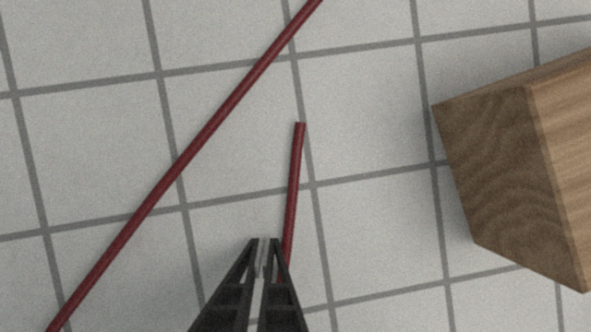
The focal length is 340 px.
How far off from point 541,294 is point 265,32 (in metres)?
0.138

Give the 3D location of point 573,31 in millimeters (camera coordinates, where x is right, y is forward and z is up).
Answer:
(100, 120, 48)

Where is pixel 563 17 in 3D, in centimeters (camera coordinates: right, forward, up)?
(9.5, 11.9, 5.3)

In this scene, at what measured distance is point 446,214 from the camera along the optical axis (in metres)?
0.120

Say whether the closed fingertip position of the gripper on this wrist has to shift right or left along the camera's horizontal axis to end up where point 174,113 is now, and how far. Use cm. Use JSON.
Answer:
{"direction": "left", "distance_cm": 2.8}

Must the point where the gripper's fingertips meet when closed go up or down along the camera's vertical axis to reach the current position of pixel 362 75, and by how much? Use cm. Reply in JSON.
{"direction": "up", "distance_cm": 5.7}

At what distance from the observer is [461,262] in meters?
0.122

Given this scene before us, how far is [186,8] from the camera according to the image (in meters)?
0.106

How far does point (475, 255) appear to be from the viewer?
0.400 ft

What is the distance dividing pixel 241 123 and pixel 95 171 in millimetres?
48

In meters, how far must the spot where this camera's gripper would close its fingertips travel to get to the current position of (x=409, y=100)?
0.069

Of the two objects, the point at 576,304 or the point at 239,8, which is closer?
the point at 239,8

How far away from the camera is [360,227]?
0.117m

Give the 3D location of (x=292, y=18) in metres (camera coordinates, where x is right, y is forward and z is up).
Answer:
(-0.001, 0.107, 0.047)

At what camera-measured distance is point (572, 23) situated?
120 mm

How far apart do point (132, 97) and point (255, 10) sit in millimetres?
48

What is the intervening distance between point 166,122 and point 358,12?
0.238 ft

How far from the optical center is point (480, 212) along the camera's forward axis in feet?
0.359

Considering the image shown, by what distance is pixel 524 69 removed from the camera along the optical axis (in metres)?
0.119

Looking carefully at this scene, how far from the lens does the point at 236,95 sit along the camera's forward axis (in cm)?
10.5

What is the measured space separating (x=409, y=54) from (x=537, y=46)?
0.048 m

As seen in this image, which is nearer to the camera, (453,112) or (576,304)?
(453,112)

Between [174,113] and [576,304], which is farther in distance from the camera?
[576,304]

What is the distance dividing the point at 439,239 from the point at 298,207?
5.2cm

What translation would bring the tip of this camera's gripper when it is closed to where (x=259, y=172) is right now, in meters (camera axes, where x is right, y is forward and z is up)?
(-0.002, 0.000, 0.024)
